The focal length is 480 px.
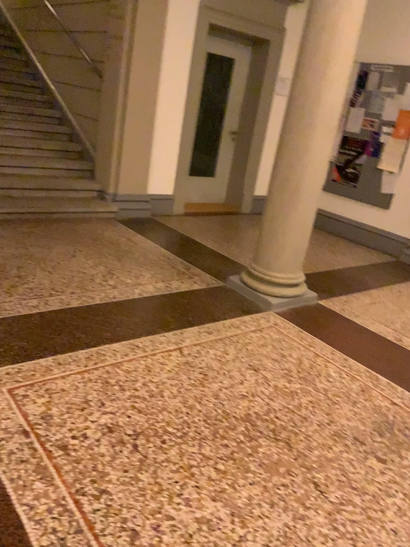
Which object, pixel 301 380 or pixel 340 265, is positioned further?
pixel 340 265

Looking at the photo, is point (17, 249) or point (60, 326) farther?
point (17, 249)

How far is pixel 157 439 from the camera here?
2053 millimetres

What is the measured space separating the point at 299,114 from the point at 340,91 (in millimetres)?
303

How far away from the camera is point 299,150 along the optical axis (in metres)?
3.37

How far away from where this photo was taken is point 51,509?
164 cm

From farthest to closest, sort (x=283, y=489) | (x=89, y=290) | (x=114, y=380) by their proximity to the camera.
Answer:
(x=89, y=290), (x=114, y=380), (x=283, y=489)

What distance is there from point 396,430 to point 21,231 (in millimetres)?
3461

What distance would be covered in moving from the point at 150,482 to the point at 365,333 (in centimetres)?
219

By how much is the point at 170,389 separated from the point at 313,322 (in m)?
1.49

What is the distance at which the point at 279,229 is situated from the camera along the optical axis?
3.57m

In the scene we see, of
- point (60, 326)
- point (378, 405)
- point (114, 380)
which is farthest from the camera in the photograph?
point (60, 326)

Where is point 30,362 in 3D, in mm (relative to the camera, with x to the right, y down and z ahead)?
(-870, 445, 2407)

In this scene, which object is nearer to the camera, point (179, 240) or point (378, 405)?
point (378, 405)

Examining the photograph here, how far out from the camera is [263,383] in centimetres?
262

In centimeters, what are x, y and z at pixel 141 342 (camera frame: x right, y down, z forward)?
(-37, 40, 281)

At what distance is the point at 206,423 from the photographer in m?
2.21

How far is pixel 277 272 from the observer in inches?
145

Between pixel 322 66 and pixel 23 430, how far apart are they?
2.80 metres

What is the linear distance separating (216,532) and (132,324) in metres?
1.53

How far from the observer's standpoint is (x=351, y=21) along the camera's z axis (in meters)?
3.10

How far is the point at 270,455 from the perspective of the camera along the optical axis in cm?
208

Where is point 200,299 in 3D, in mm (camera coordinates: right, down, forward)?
(-35, 190, 3545)
